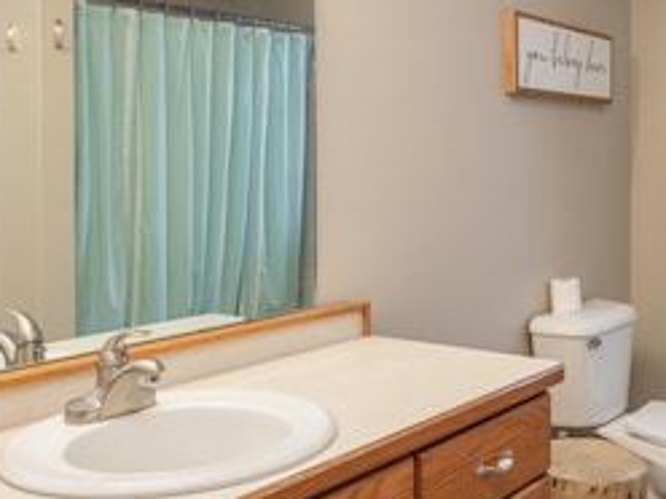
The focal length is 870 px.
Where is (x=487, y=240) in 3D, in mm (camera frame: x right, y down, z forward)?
(456, -28, 2502)

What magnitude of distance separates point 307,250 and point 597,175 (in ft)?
4.81

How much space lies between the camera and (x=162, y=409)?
1.47 meters

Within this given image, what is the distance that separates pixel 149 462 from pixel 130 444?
45 mm

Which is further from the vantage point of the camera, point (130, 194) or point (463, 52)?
point (463, 52)

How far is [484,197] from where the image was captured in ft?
8.16

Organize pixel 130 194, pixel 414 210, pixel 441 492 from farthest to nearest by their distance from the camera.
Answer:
pixel 414 210, pixel 130 194, pixel 441 492

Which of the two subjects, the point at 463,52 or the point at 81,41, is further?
the point at 463,52

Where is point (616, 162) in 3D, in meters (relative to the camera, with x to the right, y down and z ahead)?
(1.06, -0.33, 3.12)

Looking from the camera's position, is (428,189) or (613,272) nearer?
(428,189)

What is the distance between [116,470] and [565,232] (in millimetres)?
1865

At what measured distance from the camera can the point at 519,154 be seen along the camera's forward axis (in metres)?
2.63

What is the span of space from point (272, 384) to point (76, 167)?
514 mm

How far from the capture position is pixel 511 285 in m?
2.61

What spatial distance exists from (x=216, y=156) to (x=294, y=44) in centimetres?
32

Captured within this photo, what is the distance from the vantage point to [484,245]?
2492 mm

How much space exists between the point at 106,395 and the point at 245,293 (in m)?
0.49

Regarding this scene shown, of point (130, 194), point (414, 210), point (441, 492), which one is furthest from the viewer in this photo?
point (414, 210)

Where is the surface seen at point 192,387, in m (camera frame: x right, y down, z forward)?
(-0.24, 0.25, 1.63)

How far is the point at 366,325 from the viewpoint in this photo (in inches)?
81.1

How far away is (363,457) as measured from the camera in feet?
4.04

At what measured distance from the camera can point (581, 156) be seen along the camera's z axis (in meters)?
2.92

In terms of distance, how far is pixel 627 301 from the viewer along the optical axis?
3.22 meters
